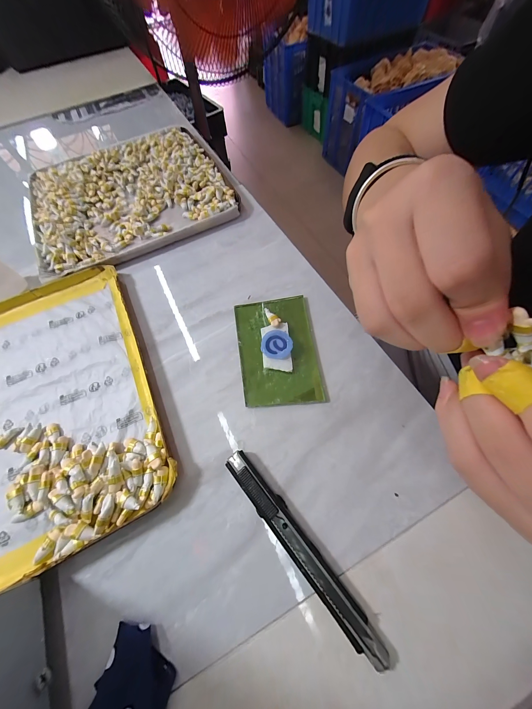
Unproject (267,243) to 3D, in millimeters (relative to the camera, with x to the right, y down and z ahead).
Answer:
(2, -128, 279)

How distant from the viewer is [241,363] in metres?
0.212

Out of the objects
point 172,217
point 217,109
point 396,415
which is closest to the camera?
point 396,415

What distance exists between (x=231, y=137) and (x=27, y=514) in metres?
1.748

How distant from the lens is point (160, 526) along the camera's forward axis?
0.167 meters

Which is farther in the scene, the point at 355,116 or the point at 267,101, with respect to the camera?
the point at 267,101

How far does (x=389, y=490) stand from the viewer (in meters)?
0.168

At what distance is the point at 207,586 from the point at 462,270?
0.215 metres

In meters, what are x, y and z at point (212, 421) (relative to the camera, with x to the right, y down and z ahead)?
(-0.043, 0.054, 0.196)

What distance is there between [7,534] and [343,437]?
244 mm

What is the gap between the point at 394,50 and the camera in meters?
1.265

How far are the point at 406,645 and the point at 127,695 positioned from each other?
15.4cm

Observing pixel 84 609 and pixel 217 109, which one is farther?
pixel 217 109

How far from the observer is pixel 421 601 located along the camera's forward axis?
5.70 inches

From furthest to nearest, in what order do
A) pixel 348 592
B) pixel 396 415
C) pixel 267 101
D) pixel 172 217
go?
pixel 267 101
pixel 172 217
pixel 396 415
pixel 348 592

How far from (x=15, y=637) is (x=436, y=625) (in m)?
0.235

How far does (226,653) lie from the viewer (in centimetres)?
13.9

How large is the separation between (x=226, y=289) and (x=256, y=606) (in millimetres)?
247

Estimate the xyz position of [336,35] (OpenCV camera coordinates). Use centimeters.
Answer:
(36.2, -164.3, 124.4)

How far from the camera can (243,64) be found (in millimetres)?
558

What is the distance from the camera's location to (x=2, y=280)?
9.83 inches

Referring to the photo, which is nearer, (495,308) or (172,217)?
(495,308)

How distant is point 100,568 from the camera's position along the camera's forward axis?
0.158 meters
